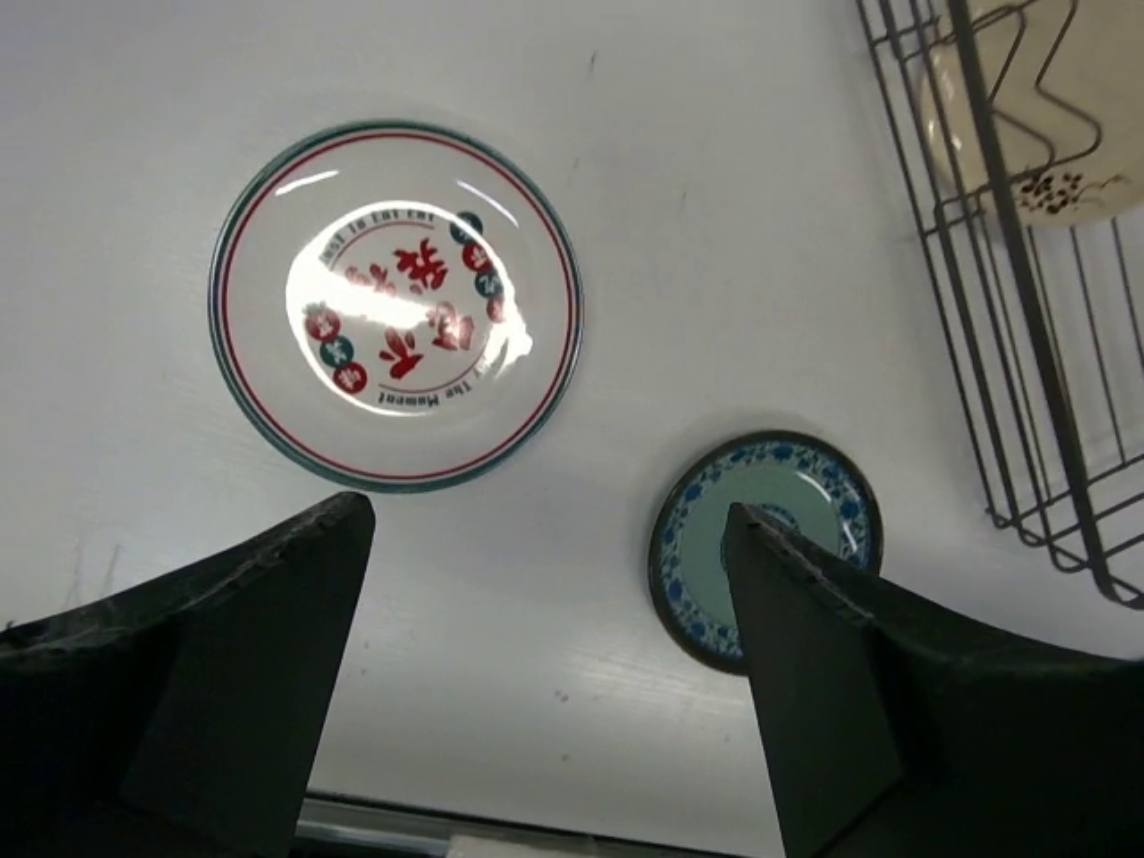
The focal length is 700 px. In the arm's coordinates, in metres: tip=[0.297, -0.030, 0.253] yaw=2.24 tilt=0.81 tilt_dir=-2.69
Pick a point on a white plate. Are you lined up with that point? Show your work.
White plate: at (395, 281)
Where the gripper would land if it went straight down: (467, 427)
Offset right in the image: about -0.035 m
Offset up in the image: about 0.075 m
Image right, in the arm's axes = (cos(yaw), sin(yaw)) = (cos(2.24), sin(2.24)) = (-0.620, 0.784)
Image up, in the arm's axes = (-sin(yaw), cos(yaw)) = (-0.784, -0.620)
Move = offset right * image right + offset up * image up = -0.035 * (-0.620, 0.784) + 0.075 * (-0.784, -0.620) = (-0.037, -0.074) m
Target = tip + move = (0.297, -0.030) + (-0.037, -0.074) = (0.260, -0.104) m
Distance to move = sqrt((-0.037)^2 + (-0.074)^2) = 0.083 m
Lined up (within 0.02 m)? 0.083 >= 0.02, so no
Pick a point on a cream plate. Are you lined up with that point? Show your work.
Cream plate: at (1094, 75)
Where the gripper would land if it went straight down: (467, 427)
Offset right in the image: about 0.306 m
Offset up in the image: about 0.177 m
Image right, in the arm's axes = (cos(yaw), sin(yaw)) = (cos(2.24), sin(2.24)) = (-0.620, 0.784)
Image up, in the arm's axes = (-sin(yaw), cos(yaw)) = (-0.784, -0.620)
Move = offset right * image right + offset up * image up = 0.306 * (-0.620, 0.784) + 0.177 * (-0.784, -0.620) = (-0.328, 0.130) m
Target = tip + move = (0.297, -0.030) + (-0.328, 0.130) = (-0.031, 0.100) m
Distance to move = sqrt((-0.328)^2 + 0.130^2) = 0.353 m
Lined up (within 0.02 m)? 0.353 >= 0.02, so no
